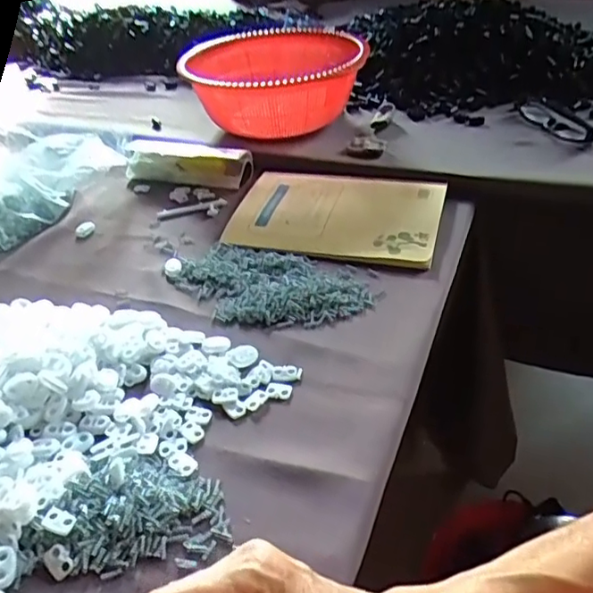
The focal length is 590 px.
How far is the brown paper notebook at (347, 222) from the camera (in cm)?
59.4
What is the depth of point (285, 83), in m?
0.714
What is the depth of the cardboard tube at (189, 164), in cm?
69.5
